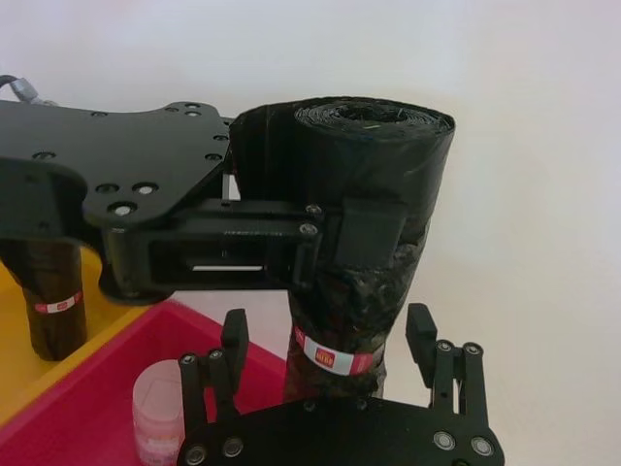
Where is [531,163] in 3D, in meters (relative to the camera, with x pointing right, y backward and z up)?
(0.120, -0.207, 0.038)

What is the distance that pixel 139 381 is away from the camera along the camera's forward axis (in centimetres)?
27.7

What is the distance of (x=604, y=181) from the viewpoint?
19.7 centimetres

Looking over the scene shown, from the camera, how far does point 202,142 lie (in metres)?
0.119

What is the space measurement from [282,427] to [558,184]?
0.192 metres

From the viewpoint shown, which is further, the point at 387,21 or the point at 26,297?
the point at 26,297

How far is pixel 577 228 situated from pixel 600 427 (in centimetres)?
14.6

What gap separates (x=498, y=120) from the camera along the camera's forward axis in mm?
205

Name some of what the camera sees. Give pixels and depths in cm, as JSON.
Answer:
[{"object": "black garbage bag roll", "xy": [364, 194], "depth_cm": 10.2}]

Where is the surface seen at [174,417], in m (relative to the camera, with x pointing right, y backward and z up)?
(-0.096, -0.263, -0.129)

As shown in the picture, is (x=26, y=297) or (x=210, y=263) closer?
(x=210, y=263)

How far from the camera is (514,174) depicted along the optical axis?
212mm

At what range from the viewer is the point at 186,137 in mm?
121

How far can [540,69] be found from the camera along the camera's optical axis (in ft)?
0.620

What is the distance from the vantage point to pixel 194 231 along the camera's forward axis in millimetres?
85

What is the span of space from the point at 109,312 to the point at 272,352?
0.174 meters

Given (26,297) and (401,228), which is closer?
(401,228)

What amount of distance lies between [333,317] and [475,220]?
144mm
